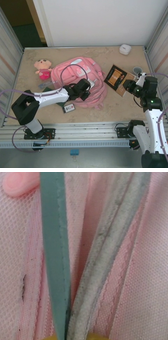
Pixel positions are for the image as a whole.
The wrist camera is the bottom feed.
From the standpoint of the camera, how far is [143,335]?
108mm

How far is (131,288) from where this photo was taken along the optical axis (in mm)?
114

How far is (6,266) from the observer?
10.2cm

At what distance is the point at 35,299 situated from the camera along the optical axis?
9.6 cm

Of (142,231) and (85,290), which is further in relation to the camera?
(142,231)

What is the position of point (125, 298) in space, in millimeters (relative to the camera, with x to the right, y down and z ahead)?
(21, 22, 112)

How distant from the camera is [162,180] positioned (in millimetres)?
130

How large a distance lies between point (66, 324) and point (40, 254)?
0.036 metres

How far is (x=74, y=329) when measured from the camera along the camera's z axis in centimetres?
7.4

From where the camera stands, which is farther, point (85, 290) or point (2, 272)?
point (2, 272)

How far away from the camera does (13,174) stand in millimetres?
107

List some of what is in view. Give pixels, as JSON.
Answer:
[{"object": "grey-green band", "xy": [53, 243]}]

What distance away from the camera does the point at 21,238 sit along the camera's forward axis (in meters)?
0.103

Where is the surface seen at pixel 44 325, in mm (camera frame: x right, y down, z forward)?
(-17, 30, 94)

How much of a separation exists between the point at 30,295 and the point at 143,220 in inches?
2.84

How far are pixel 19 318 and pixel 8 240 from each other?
3.8cm

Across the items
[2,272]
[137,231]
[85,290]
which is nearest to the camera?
[85,290]
